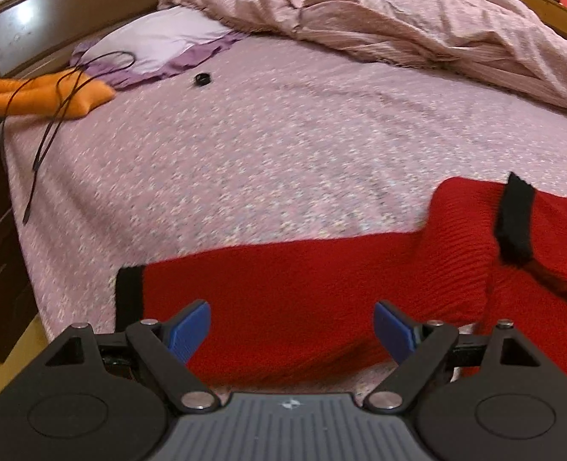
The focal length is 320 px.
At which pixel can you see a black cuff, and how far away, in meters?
(129, 296), 0.262 meters

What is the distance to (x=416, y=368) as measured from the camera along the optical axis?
7.0 centimetres

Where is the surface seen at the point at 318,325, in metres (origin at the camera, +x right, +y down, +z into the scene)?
(0.024, 0.064, 0.207)

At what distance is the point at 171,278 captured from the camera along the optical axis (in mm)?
255

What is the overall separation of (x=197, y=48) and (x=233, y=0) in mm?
222

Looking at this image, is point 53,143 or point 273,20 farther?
point 273,20

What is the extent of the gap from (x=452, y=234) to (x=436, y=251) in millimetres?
20

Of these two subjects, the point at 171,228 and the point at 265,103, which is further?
the point at 265,103

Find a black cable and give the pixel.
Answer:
[51,126]

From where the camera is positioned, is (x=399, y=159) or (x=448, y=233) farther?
(x=399, y=159)

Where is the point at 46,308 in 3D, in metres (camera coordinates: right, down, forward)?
(-0.295, 0.096, 0.306)

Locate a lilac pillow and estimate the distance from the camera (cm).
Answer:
(157,45), 59.4 cm

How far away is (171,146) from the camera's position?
37.1 cm

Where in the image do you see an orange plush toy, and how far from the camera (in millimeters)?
[38,96], 420 millimeters

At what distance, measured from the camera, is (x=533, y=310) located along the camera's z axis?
0.644ft

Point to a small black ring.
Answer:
(202,78)

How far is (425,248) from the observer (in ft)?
0.714

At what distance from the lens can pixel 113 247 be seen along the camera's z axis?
0.295 meters

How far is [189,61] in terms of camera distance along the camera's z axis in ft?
1.882

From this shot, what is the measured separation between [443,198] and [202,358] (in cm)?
23.2

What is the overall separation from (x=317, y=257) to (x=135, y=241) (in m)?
0.176

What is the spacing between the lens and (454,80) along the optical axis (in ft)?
1.710
